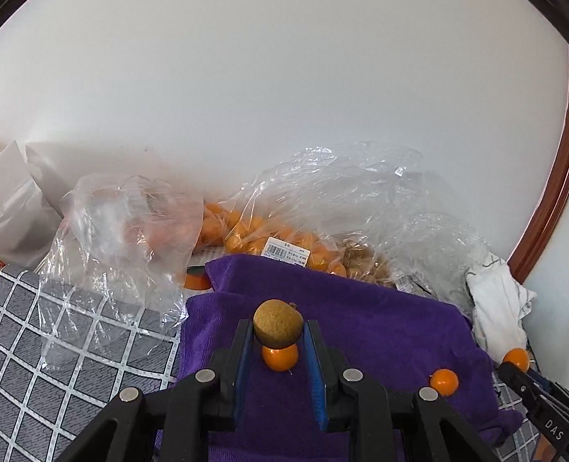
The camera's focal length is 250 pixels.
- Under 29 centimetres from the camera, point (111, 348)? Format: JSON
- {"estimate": true}
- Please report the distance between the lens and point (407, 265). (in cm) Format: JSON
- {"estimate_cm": 33.5}
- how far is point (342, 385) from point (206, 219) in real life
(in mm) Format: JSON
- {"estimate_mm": 300}
